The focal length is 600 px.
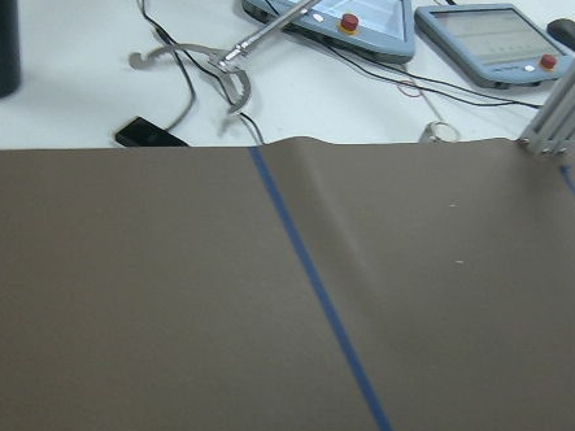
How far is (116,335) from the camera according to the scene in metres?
0.43

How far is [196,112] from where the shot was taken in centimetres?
77.6

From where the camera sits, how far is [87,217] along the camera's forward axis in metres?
0.49

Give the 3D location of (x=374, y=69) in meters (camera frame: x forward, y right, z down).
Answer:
(0.979, 0.141, -0.236)

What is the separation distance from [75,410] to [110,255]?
127 mm

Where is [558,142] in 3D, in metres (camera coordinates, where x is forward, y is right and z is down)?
(0.739, 0.339, -0.092)

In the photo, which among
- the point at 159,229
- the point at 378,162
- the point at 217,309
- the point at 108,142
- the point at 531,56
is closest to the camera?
the point at 217,309

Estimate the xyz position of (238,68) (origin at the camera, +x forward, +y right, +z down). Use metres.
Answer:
(0.858, -0.068, -0.205)

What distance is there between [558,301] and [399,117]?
1.366 feet

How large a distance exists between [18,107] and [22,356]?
1.254ft

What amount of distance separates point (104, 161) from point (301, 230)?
0.594 feet

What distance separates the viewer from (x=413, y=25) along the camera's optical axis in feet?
3.52

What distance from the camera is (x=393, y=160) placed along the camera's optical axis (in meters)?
0.65

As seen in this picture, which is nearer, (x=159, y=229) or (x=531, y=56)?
(x=159, y=229)

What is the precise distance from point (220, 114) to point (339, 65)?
26.1cm

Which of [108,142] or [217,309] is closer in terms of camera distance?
[217,309]

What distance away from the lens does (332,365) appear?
457 millimetres

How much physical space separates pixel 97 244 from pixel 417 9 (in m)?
0.85

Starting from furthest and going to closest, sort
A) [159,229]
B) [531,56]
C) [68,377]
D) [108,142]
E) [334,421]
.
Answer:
[531,56], [108,142], [159,229], [334,421], [68,377]

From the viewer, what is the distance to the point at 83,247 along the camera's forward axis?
1.535 feet

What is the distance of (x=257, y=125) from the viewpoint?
0.80 m

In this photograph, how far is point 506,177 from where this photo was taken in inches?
27.45

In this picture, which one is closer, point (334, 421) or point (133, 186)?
point (334, 421)
